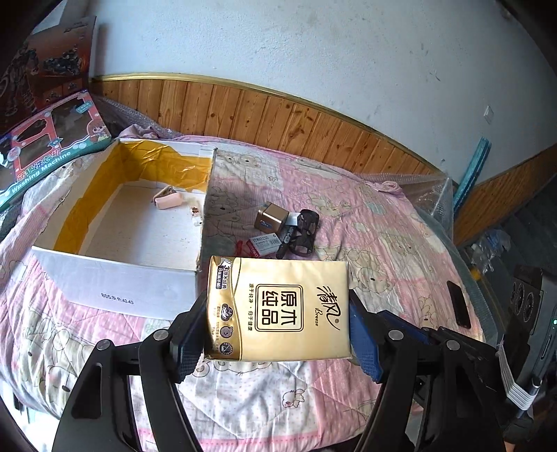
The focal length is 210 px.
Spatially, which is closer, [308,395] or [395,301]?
[308,395]

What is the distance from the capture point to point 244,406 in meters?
0.200

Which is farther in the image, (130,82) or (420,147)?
(420,147)

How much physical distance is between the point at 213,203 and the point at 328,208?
1.048 feet

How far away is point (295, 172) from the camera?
2.294 feet

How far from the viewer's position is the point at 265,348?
0.088 m

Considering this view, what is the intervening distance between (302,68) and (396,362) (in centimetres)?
76.7

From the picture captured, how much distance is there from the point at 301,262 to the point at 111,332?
0.930ft

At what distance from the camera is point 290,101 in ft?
2.033

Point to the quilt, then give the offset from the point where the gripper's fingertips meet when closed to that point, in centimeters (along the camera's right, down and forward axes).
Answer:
[382,250], offset (28.5, 0.5, 40.6)

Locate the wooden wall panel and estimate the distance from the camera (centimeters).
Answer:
(279, 114), 65.2 centimeters

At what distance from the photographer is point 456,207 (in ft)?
2.951

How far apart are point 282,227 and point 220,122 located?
0.471 meters

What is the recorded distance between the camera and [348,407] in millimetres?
227

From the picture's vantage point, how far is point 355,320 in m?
0.090

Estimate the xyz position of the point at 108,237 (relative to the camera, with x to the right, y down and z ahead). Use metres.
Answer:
(-0.311, 0.003, 0.300)

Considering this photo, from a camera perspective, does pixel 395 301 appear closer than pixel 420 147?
Yes

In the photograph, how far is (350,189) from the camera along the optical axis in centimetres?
75.3

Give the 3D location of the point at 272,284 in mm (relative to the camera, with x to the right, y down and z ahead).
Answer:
(-3, 23, 100)

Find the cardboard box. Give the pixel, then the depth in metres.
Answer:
(114, 284), 0.183 metres
